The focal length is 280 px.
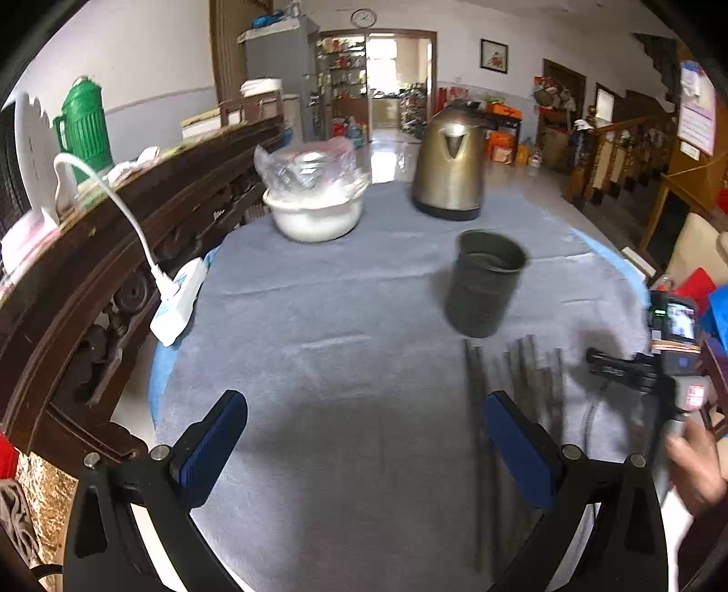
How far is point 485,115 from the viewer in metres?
2.901

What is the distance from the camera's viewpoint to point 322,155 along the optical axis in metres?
0.370

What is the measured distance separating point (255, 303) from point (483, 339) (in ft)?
1.009

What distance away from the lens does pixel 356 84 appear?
324.3 centimetres

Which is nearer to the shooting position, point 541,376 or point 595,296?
point 541,376

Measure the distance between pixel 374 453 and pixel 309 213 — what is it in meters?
0.365

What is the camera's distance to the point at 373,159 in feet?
9.801

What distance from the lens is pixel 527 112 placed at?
3.084m

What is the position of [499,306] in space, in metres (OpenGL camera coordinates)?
(0.150, 0.005, -0.281)

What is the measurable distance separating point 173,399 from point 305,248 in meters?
0.322

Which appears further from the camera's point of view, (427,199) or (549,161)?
(549,161)

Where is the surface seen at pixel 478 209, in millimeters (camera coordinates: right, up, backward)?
(253, 223, -548)

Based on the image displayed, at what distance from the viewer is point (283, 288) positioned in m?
0.396

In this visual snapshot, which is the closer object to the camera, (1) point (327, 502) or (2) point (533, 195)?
(1) point (327, 502)

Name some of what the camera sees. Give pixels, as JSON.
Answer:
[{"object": "wall clock", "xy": [362, 17]}]

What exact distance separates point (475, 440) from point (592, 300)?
1.138ft

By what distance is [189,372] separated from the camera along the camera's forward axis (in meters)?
0.290

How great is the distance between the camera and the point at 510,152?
3.108 meters
